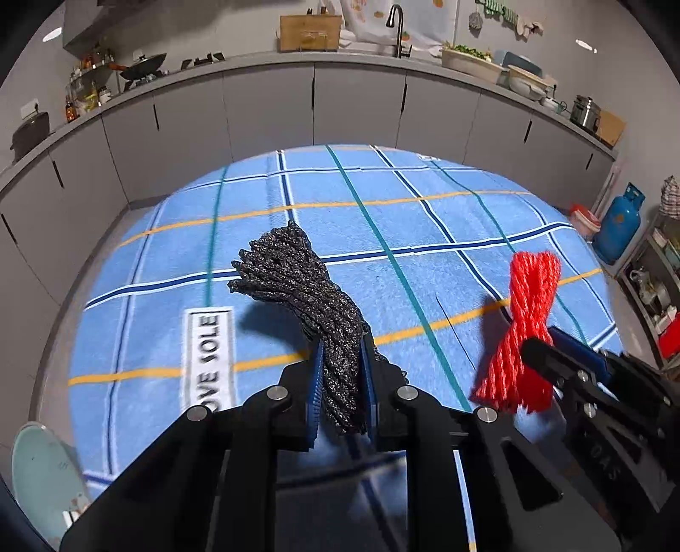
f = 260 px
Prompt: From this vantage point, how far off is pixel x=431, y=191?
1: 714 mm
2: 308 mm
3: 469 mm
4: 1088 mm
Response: 2

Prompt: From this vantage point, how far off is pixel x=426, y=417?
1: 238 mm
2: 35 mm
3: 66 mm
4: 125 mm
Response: 3

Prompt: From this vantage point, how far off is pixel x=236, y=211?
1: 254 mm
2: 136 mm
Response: 1

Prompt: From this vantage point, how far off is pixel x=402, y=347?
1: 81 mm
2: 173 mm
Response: 2

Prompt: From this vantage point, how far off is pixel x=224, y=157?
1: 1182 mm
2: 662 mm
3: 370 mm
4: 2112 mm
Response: 1

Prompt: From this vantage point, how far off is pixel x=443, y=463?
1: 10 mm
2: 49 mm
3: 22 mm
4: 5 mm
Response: 2

